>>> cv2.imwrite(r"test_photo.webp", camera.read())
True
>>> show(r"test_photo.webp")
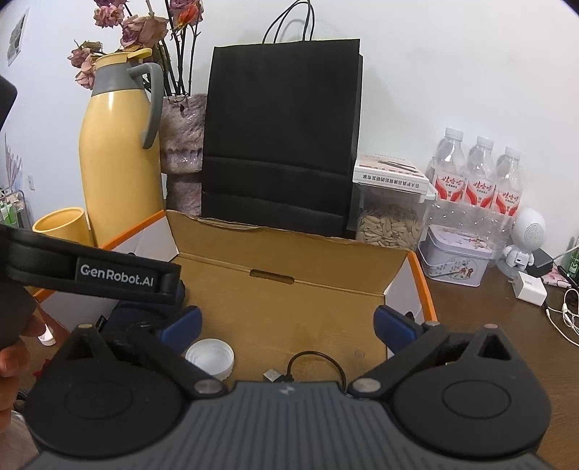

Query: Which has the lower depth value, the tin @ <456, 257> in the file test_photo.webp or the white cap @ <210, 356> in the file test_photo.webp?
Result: The white cap.
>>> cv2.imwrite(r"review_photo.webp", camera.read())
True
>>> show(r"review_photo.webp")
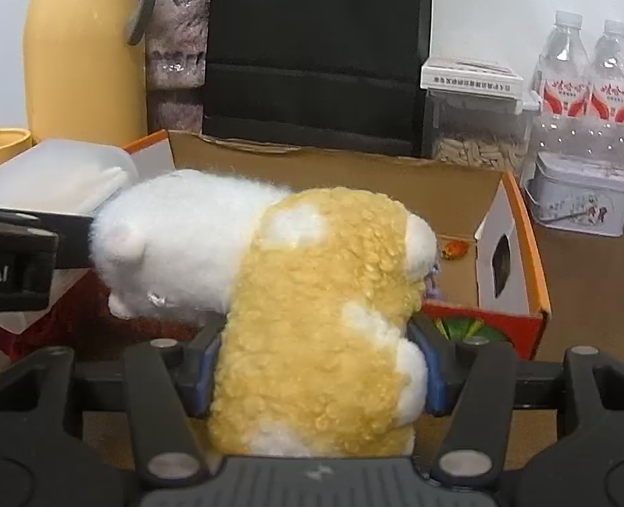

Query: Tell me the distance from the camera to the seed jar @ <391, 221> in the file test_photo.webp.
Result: Maybe 0.371 m.
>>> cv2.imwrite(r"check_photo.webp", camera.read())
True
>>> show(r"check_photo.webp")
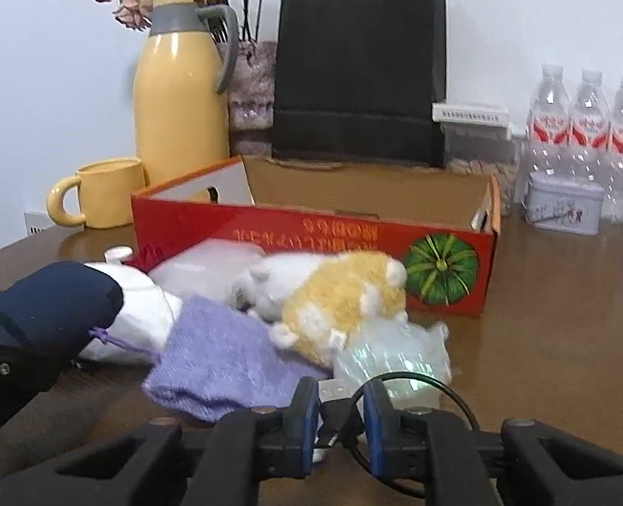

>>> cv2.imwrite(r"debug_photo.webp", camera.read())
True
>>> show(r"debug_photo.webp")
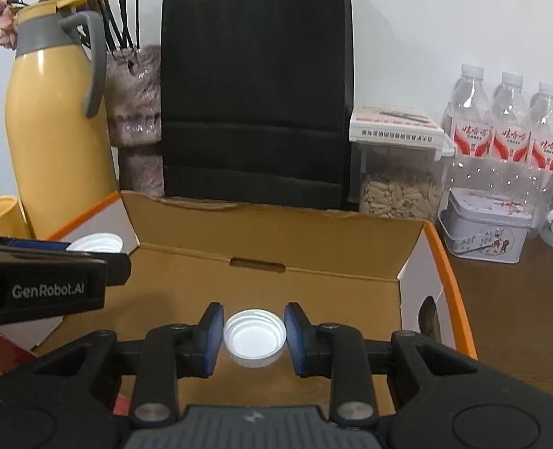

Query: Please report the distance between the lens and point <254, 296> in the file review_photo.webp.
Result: Close to 0.120 m.
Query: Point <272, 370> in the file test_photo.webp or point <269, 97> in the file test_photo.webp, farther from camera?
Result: That's point <269, 97> in the file test_photo.webp.
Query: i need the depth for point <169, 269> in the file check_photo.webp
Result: Close to 0.337 m.
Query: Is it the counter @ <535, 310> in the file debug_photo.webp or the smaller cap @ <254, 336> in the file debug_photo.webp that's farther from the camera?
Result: The farther one is the counter.
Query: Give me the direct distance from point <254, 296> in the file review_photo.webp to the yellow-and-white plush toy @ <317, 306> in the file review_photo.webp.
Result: Best guess: 0.017 m.
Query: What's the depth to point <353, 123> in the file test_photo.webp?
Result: 0.333 m, roughly.
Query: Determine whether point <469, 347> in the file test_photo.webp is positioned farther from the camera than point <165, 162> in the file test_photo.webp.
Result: no
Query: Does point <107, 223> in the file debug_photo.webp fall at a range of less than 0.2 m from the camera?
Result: no
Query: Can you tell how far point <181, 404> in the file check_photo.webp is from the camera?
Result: Depth: 0.214 m.
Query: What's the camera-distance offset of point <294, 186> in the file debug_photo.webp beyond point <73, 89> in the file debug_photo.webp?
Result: It's 0.101 m deeper.
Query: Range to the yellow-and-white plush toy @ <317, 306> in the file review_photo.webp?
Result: Approximately 0.113 m.
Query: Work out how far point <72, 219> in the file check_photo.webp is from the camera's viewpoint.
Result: It's about 0.559 m away.
